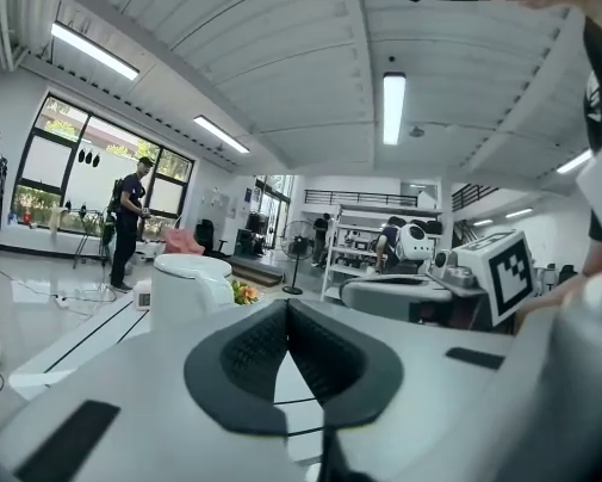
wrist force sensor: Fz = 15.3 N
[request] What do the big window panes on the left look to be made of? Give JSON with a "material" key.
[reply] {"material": "glass"}
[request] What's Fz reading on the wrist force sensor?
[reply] 15.3 N
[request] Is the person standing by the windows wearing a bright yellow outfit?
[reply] No, the outfit is dark.
[request] Tell me the distance between the camera and the spot at pixel 416,119. Use a full sentence.
[reply] In this image, the depth of the spot at pixel 416,119 is roughly 1.91 metres.
[request] Find the real distance, not the image one, between the spot @ 191,289 and the spot at pixel 217,179. Use a full sentence.
[reply] The actual distance between the spot @ 191,289 and the spot at pixel 217,179 is close to 4.81 metres.
[request] Are the camera and the spot @ 191,289 less than 0.1 metres apart? Answer yes or no.
[reply] no
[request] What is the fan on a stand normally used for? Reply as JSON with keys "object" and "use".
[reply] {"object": "standing fan", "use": "moving air to cool people or a room"}
